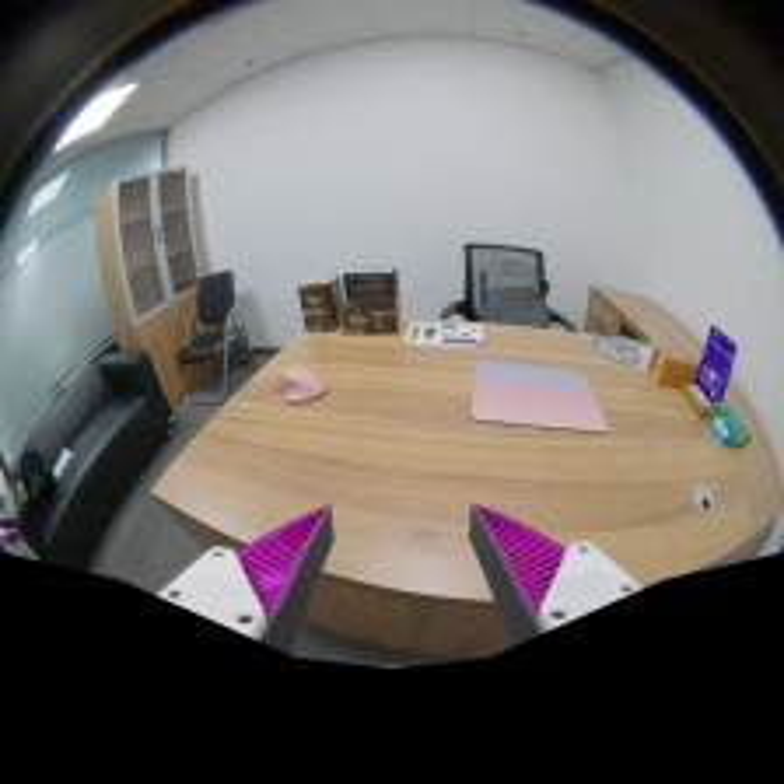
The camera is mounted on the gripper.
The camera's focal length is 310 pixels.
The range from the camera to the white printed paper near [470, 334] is 79.3 centimetres.
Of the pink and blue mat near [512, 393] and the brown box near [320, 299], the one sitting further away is the brown box.
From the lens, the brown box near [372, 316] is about 79.2 centimetres away.
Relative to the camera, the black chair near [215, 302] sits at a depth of 197.7 centimetres.
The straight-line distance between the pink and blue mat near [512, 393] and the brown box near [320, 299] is 56.2 centimetres.
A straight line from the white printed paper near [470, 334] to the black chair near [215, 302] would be 202.3 centimetres long.
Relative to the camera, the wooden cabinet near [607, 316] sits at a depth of 114.9 centimetres.
